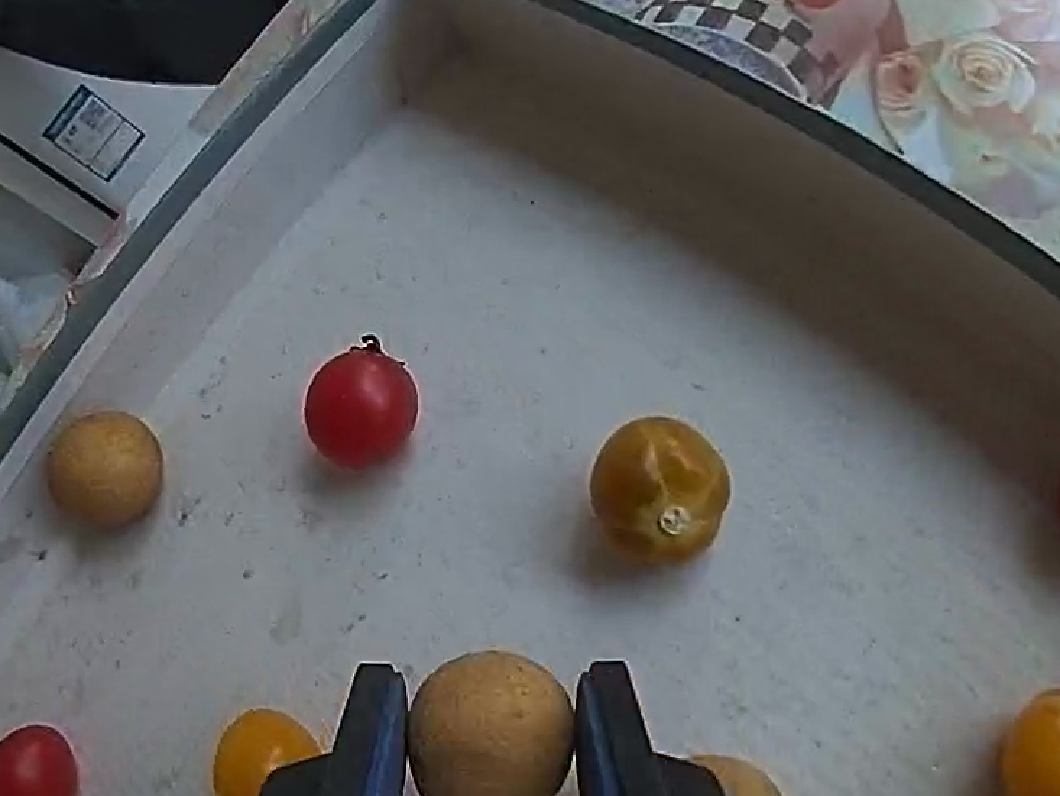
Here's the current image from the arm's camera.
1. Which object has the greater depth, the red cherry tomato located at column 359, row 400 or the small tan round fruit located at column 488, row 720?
the red cherry tomato
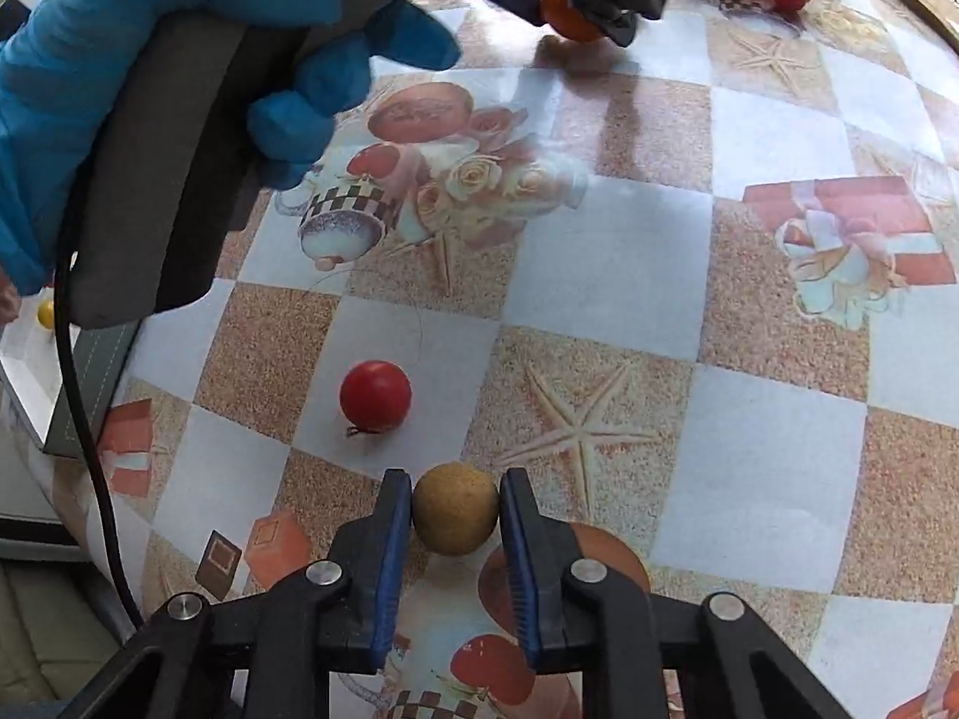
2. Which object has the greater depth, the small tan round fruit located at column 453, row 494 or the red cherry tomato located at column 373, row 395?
the red cherry tomato
